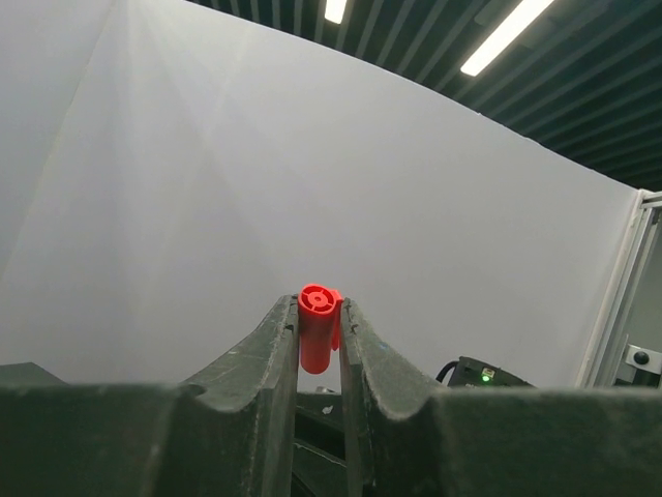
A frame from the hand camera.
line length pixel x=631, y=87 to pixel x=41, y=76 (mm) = 3142
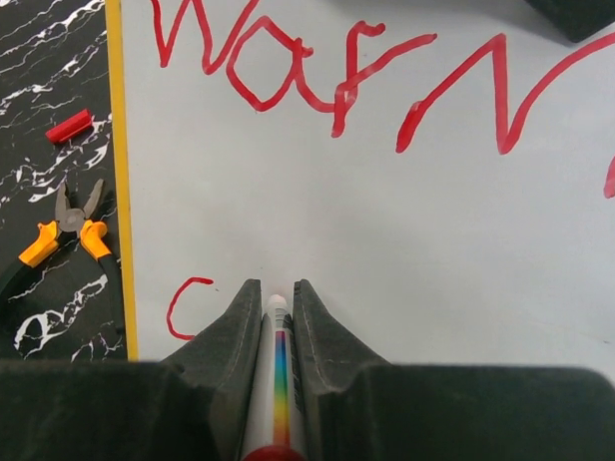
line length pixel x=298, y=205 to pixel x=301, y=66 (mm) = 49
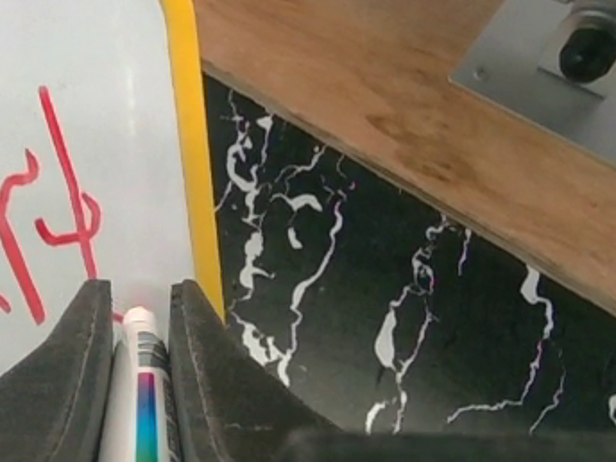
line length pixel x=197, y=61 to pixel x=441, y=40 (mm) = 295
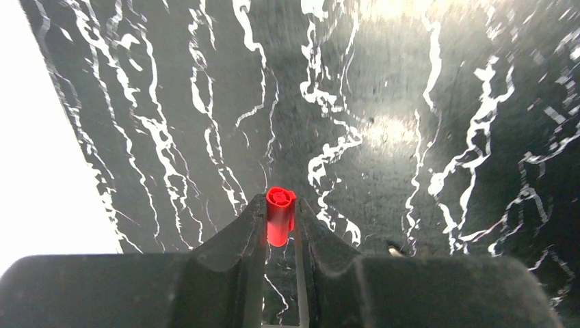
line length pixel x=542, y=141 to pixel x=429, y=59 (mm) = 112
